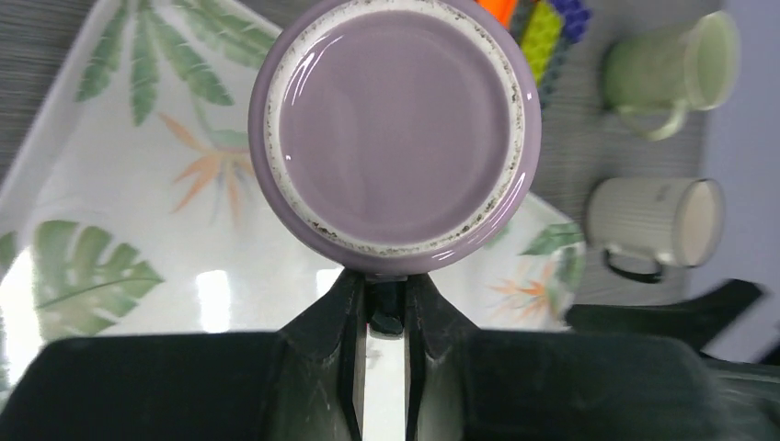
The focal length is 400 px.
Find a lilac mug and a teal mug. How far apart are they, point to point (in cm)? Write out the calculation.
Lilac mug: pixel (396, 115), depth ≈ 10.6 cm
Teal mug: pixel (670, 68), depth ≈ 37.0 cm
Difference across the image ≈ 28.7 cm
Depth difference = 37.0 − 10.6 = 26.4 cm
Straight-line distance = √(difference across the image² + depth difference²) = √(28.7² + 26.4²) = 39.0 cm
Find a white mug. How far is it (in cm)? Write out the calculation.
Position in the image: (654, 220)
Opposite edges: (654, 178), (654, 282)
Span in the image = 282 − 178 = 104 px
True span ≈ 10.6 cm
Depth = focal length × true span ÷ span in the image = 400 × 10.6 ÷ 104 = 40.8 cm
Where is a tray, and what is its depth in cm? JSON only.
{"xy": [150, 248], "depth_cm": 23.1}
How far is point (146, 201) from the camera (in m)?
0.227
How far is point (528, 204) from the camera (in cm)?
38.3
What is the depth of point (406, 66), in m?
0.105
